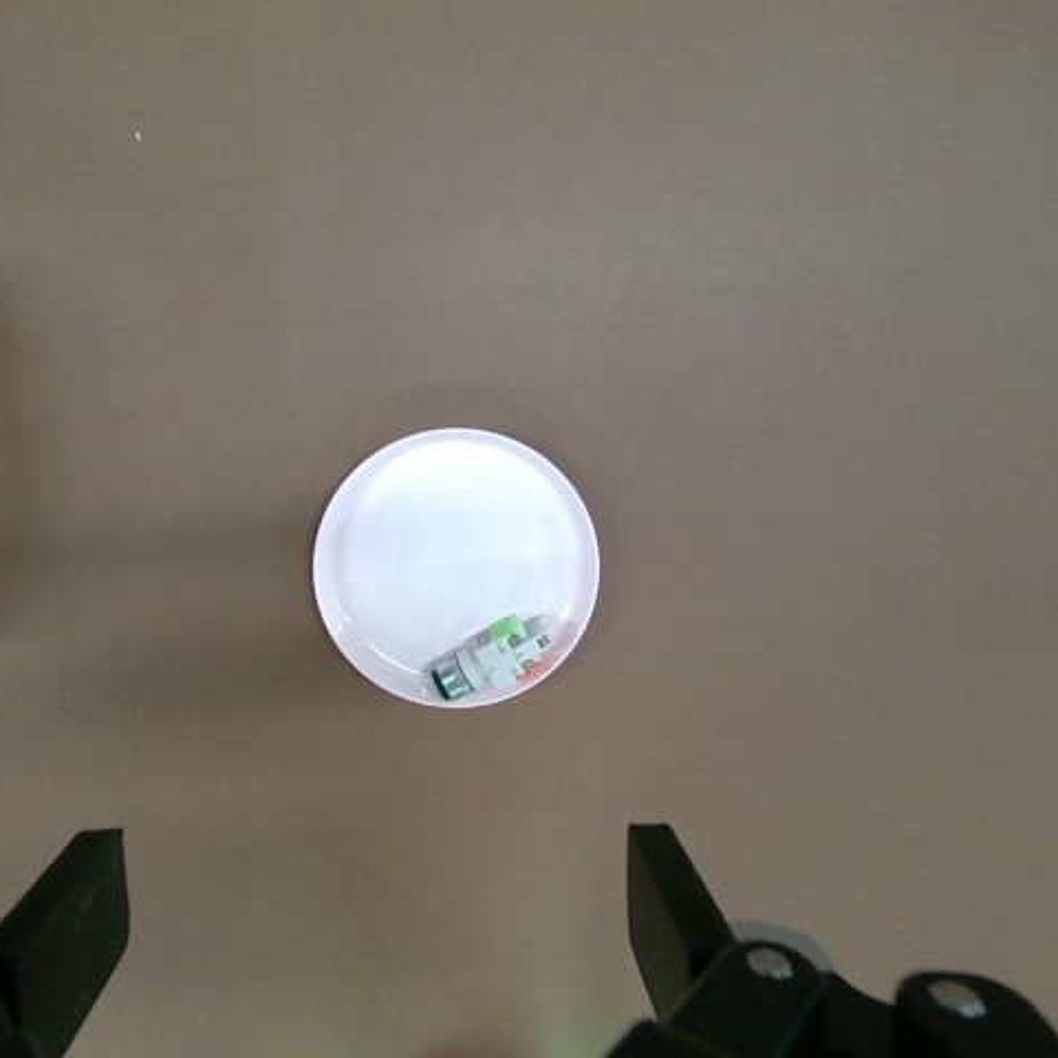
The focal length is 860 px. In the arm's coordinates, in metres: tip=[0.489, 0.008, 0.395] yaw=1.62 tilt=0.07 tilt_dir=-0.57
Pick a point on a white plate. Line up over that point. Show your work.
White plate: pixel (430, 530)
Spot straight below the gripper: (433, 519)
Gap right in the image: about -0.002 m
Gap up in the image: about -0.008 m
Image right, in the arm's axes = (cos(yaw), sin(yaw)) = (cos(1.62), sin(1.62)) = (-0.049, 0.999)
Image up, in the arm's axes = (-sin(yaw), cos(yaw)) = (-0.999, -0.049)
Move = gap right * image right + gap up * image up = -0.002 * (-0.049, 0.999) + (-0.008) * (-0.999, -0.049) = (0.008, -0.002) m
Target = tip + move = (0.489, 0.008) + (0.008, -0.002) = (0.497, 0.006) m
Length of the move = sqrt(0.008^2 + (-0.002)^2) = 0.008 m
Lined up before moving (within 0.02 m)? 0.008 < 0.02, so yes
